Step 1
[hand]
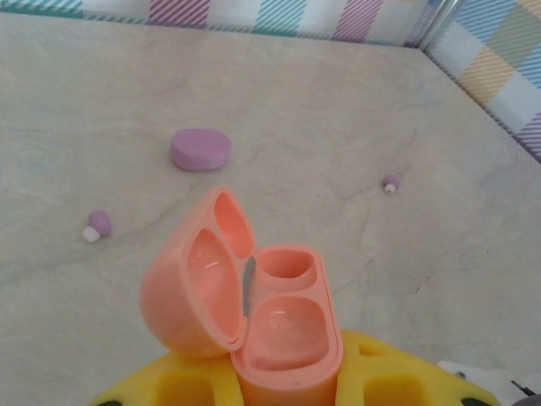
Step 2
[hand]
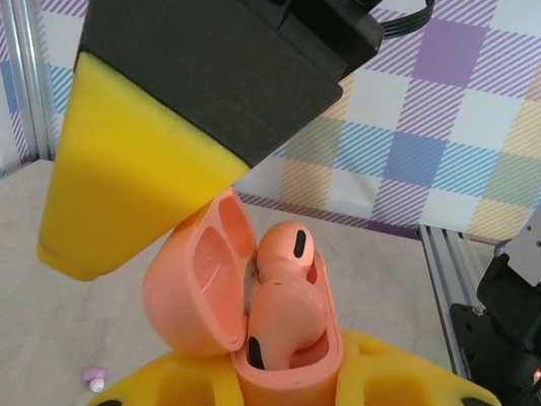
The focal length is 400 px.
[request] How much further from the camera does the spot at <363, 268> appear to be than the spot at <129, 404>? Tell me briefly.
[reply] Roughly 0.527 m.
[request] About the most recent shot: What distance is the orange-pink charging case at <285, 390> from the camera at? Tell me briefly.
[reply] Roughly 0.065 m from the viewpoint.
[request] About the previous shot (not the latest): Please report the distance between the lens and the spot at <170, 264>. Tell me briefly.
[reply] Close to 0.066 m.
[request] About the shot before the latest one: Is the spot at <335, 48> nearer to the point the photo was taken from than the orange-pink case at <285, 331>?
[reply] No
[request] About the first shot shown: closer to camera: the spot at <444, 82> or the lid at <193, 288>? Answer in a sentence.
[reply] The lid at <193, 288> is nearer the lens.
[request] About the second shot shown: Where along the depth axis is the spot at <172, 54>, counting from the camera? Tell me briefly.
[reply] About 0.068 m.
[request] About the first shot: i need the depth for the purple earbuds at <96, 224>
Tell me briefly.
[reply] Somewhere near 0.314 m.
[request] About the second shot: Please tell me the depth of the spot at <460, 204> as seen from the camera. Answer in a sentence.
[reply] It's about 0.694 m away.
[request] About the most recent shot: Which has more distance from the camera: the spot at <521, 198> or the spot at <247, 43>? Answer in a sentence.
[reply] The spot at <521, 198> is deeper.
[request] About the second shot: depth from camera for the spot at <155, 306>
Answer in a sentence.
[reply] I'd say 0.065 m.
